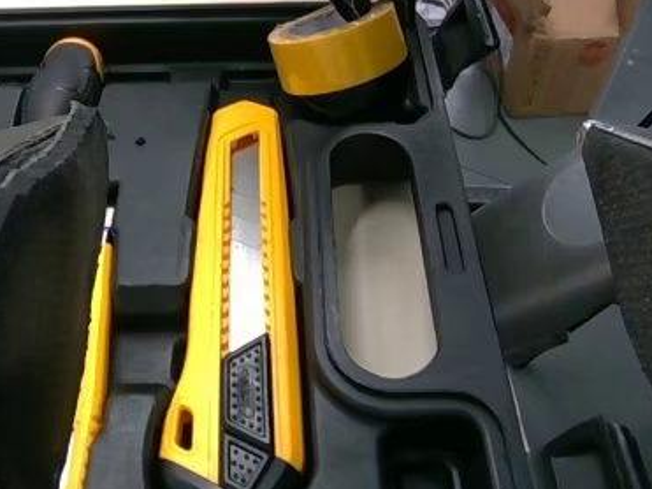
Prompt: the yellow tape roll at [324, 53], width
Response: About 4.5 cm.

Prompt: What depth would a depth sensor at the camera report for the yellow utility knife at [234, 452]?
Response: About 16.8 cm.

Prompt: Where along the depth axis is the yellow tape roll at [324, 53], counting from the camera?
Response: About 23.5 cm.

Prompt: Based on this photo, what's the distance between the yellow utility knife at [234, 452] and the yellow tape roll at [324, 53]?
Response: About 13.0 cm.

